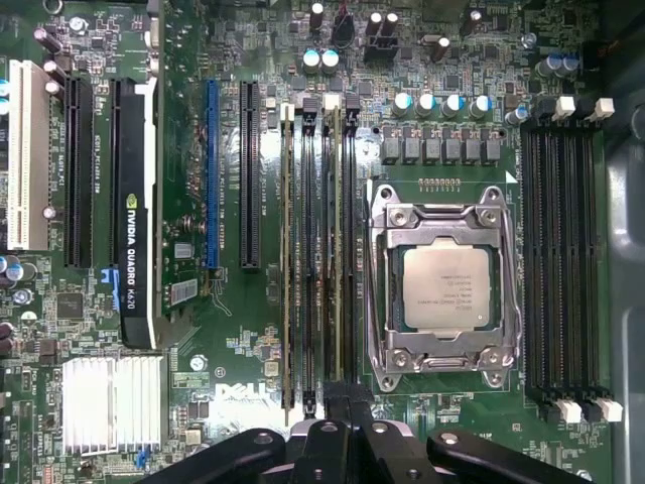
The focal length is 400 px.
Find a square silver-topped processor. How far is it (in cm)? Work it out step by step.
Position in the image: (443, 287)
Endpoints: (446, 239), (446, 336)
Size in pixels = 336 - 239 = 97 px
Actual size ≈ 4.8 cm
Depth = focal length × actual size / size in pixels = 400 × 4.8 / 97 = 19.8 cm
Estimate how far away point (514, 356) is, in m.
0.20
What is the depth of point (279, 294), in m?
0.20
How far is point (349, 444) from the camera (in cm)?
11.0
